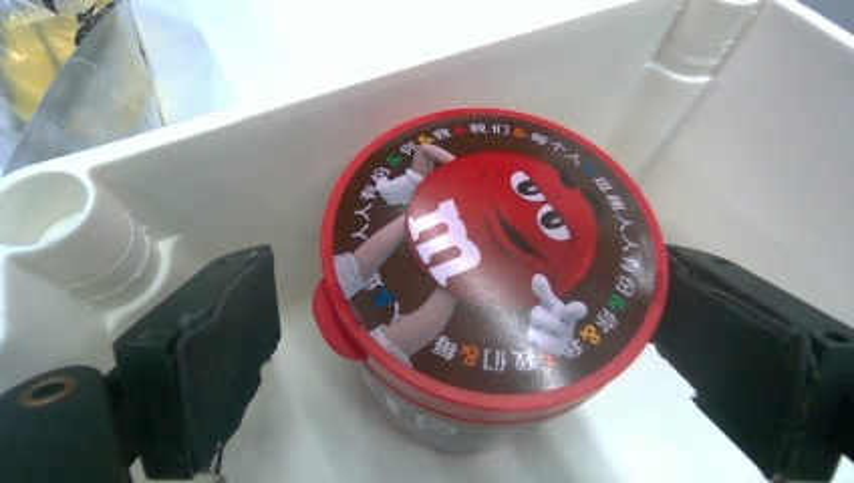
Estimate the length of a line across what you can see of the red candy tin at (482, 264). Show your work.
Physical size ~ 6.3 cm
Edge pixels: (380, 137), (587, 396)
Size in pixels = sqrt((587 - 380)**2 + (396 - 137)**2) = 332 px
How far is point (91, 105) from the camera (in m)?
0.133
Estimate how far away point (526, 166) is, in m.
0.087
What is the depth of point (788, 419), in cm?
6.1
